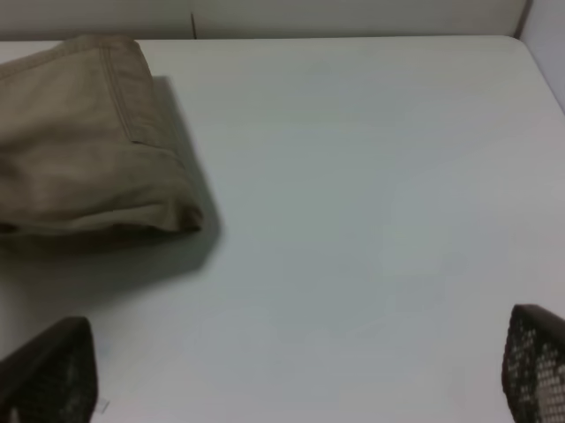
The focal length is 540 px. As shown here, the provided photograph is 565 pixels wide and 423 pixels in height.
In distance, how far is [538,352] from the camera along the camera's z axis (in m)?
0.098

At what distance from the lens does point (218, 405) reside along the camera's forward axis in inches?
14.80

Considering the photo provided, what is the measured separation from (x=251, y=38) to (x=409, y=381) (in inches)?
18.77

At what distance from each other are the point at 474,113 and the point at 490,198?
0.124 metres

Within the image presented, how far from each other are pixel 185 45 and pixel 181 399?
0.439 m

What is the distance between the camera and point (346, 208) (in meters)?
0.493

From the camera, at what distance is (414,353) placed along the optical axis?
40.2 cm

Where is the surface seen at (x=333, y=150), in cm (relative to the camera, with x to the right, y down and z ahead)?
(4.9, -6.3, 54.2)

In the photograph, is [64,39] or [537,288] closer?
[537,288]

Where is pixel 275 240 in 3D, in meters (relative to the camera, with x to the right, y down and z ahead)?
(-0.008, 0.024, 0.469)

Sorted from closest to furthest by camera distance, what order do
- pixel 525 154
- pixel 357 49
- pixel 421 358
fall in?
1. pixel 421 358
2. pixel 525 154
3. pixel 357 49

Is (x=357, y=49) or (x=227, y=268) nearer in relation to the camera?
(x=227, y=268)

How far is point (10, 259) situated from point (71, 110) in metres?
0.139

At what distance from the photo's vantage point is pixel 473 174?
1.716 ft

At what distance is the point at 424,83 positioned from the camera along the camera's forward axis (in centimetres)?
61.5

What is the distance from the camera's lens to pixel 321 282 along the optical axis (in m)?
0.441

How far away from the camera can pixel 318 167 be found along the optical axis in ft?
1.728

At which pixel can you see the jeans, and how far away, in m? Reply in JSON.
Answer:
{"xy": [79, 150], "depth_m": 0.445}
